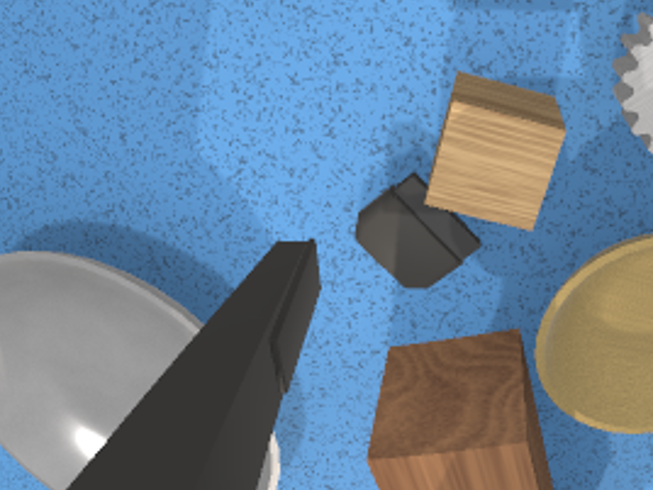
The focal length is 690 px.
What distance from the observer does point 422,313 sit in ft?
0.791

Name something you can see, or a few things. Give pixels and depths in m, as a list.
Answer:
- plug [412,235]: 0.216 m
- bowl [644,337]: 0.224 m
- block [495,152]: 0.174 m

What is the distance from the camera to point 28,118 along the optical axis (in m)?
0.239

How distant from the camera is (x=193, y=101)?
220 millimetres

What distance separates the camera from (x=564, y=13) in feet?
0.593

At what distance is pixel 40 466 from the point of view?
0.297 m

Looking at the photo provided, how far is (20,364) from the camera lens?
289 mm
